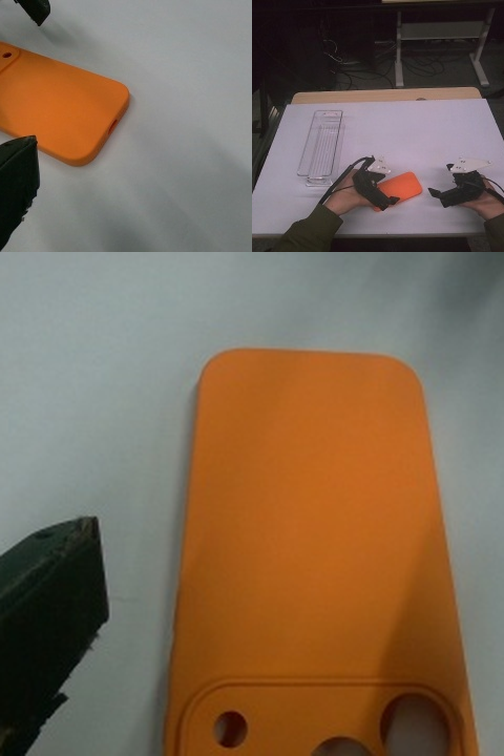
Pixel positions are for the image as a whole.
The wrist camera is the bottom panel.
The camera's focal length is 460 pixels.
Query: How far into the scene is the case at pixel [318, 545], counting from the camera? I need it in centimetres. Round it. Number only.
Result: 12
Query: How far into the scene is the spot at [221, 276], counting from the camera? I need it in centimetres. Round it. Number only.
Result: 19
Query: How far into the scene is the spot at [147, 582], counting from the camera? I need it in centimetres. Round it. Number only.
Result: 13
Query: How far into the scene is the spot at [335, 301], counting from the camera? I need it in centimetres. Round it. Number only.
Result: 18
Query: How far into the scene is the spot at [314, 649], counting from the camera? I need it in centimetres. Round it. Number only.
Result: 11
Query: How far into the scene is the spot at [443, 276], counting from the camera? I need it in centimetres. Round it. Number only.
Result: 19
